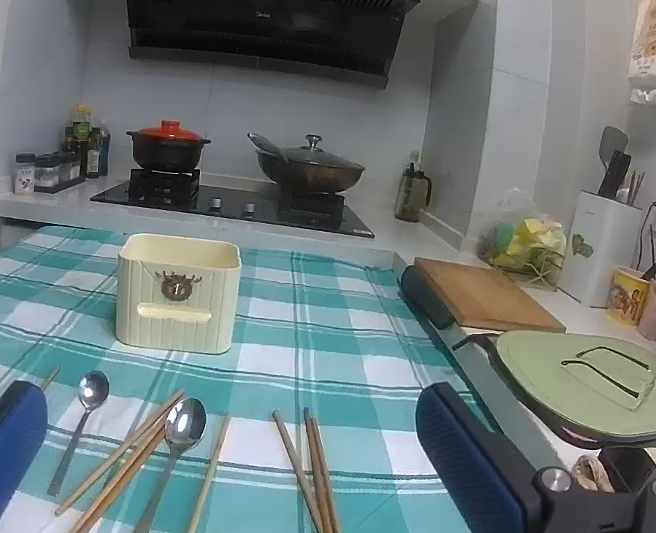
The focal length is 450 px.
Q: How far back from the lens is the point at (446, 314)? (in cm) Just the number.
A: 72
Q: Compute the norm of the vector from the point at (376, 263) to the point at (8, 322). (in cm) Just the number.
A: 80
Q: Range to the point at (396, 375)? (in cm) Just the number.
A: 62
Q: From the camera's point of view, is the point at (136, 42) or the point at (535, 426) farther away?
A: point at (136, 42)
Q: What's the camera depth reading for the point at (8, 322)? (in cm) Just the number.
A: 51
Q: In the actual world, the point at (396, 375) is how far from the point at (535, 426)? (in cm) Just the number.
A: 23
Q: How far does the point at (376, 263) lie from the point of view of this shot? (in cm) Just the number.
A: 107
